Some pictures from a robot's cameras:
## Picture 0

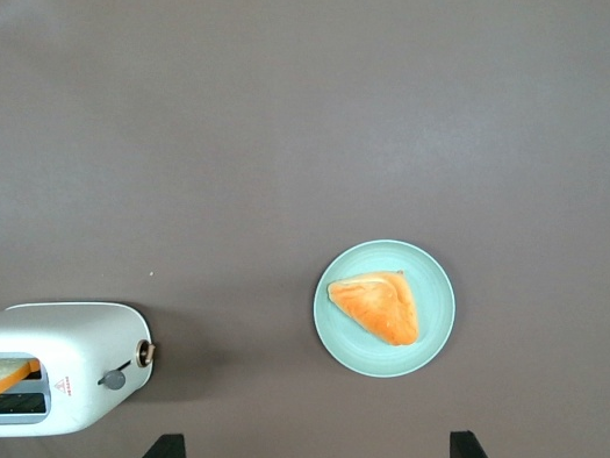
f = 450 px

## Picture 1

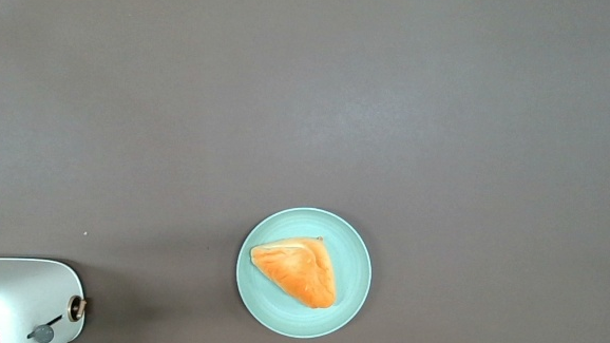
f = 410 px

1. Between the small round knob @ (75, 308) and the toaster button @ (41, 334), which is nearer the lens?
Depth-wise, of the toaster button @ (41, 334) and the small round knob @ (75, 308), the nearer is the toaster button.
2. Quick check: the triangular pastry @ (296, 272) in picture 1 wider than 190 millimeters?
No
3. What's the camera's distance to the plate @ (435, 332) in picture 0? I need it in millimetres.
The camera depth at the plate @ (435, 332) in picture 0 is 651 millimeters.
